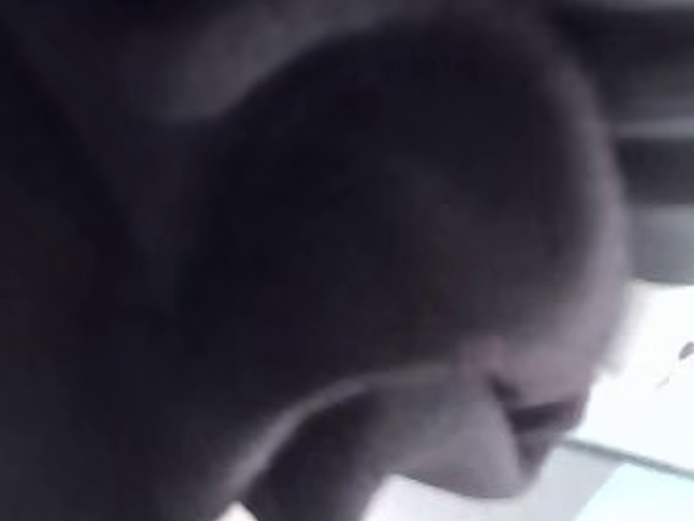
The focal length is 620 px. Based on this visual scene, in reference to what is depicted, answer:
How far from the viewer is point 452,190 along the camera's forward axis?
0.062 m

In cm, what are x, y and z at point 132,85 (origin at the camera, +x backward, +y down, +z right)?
(-5.7, -1.7, -2.0)

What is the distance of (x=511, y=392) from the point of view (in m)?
0.077

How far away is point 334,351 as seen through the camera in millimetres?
62

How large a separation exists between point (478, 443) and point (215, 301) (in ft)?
0.123

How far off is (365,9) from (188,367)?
41 mm

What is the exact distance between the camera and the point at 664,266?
0.079m

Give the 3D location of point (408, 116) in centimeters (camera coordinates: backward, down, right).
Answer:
(-6.1, -1.4, 0.6)

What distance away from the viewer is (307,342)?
62 mm

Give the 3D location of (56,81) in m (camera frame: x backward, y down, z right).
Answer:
(-0.060, -0.018, -0.030)

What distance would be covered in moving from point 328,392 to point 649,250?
0.041 meters

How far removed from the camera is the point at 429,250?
62mm

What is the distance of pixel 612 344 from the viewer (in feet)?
0.255

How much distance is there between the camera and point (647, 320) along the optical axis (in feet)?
0.279

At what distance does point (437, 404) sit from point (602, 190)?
2.8 cm

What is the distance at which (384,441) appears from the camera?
2.87 inches
